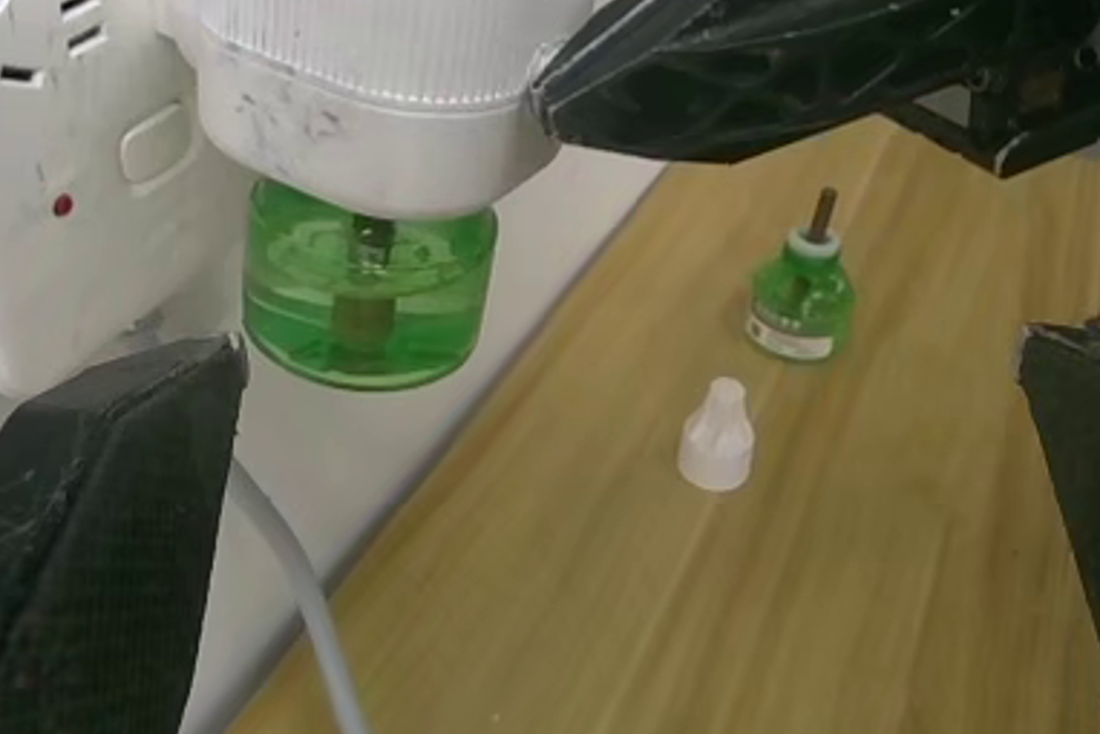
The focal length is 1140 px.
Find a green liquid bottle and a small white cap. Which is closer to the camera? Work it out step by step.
Green liquid bottle: at (367, 303), depth: about 18.3 cm
Small white cap: at (721, 438), depth: about 39.5 cm
Compare the depths: 18.3 < 39.5
Closer: green liquid bottle
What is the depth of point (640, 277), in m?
0.506
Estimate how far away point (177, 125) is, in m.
0.196
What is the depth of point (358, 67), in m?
0.145
